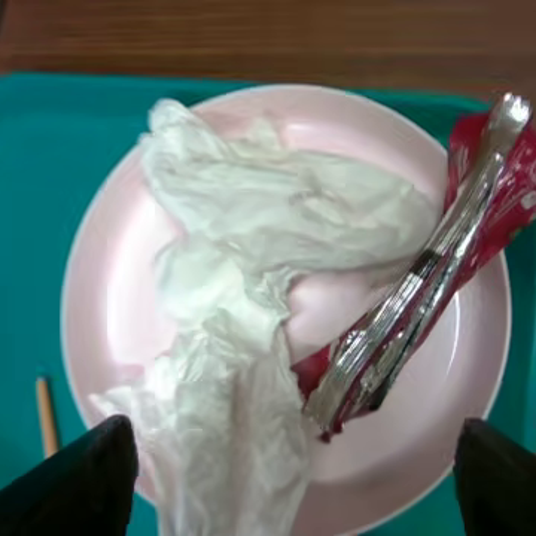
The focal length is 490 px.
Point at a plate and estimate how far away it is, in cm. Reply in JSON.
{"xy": [119, 298], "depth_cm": 22.3}
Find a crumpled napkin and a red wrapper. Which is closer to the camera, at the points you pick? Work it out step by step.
Crumpled napkin: pixel (253, 255), depth ≈ 19.6 cm
Red wrapper: pixel (475, 224), depth ≈ 16.2 cm
Comparison: 16.2 < 19.6
Answer: red wrapper
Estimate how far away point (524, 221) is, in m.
0.17
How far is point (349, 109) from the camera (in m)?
0.20
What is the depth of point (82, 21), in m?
0.27
